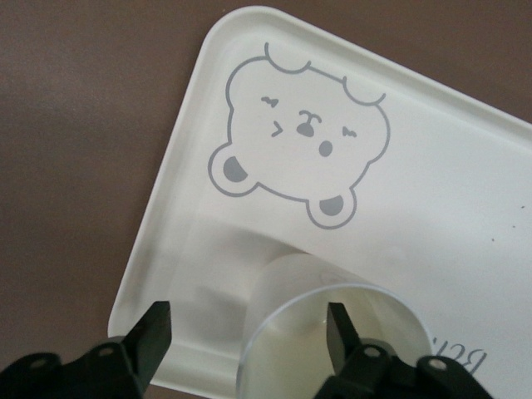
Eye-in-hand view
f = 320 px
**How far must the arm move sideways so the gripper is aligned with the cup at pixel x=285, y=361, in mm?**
19 mm right or so.

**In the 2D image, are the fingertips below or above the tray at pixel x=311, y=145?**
In the 2D image, the fingertips are below the tray at pixel x=311, y=145.

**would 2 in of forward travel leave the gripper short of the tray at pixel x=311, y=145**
nope

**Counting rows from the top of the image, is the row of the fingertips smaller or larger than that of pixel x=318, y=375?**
The row number is smaller for the fingertips.

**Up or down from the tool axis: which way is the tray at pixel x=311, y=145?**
You'd move up.

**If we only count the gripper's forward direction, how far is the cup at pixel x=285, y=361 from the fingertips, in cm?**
The cup at pixel x=285, y=361 is 0.6 cm ahead.

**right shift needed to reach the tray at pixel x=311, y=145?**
yep

